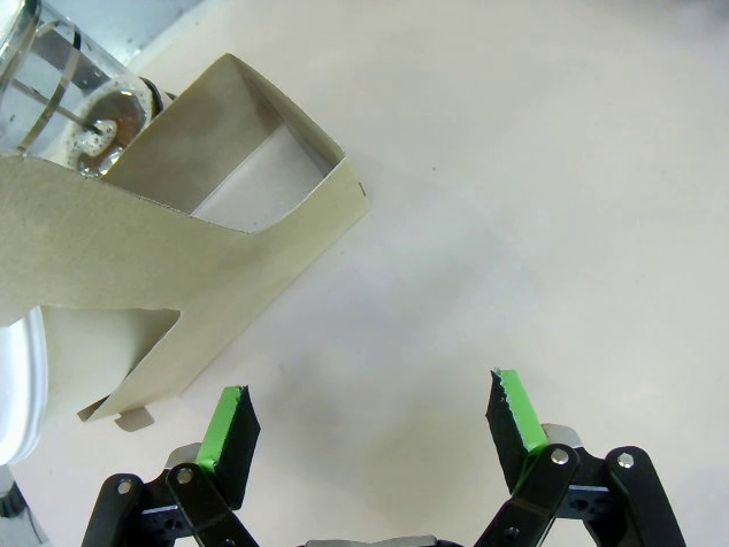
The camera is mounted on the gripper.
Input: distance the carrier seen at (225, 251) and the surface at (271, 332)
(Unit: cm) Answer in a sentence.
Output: My estimate is 10.4cm.
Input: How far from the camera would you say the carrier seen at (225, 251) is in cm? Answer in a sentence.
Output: It's about 15.5cm away.
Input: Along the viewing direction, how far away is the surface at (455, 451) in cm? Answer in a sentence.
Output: It's roughly 22.8cm from the lens.
